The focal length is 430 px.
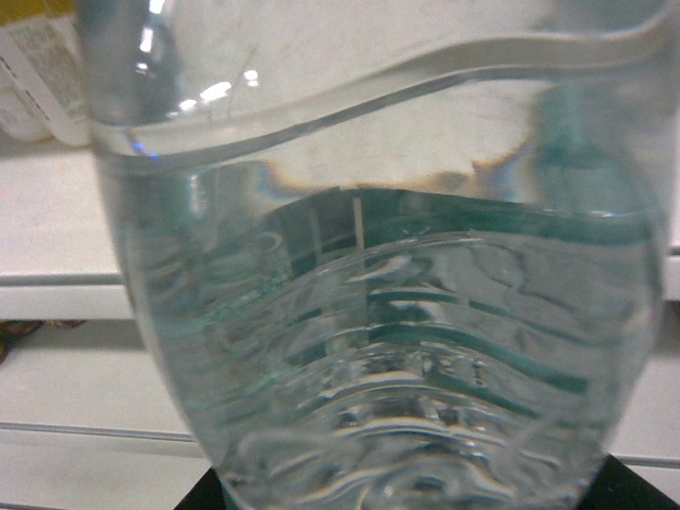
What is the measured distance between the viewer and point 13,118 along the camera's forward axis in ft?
1.269

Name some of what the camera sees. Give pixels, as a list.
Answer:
- water bottle (383,319)

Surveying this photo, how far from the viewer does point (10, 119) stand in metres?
0.393
